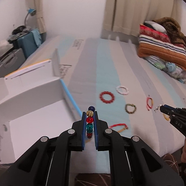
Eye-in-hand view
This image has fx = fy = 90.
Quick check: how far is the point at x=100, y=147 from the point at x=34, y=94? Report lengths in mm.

326 millimetres

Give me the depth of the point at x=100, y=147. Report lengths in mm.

64 millimetres

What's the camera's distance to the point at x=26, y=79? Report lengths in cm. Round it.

42 centimetres

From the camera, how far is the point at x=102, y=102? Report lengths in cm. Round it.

40 centimetres

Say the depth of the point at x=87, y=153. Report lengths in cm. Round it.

25 centimetres

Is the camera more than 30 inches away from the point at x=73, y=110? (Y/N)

N

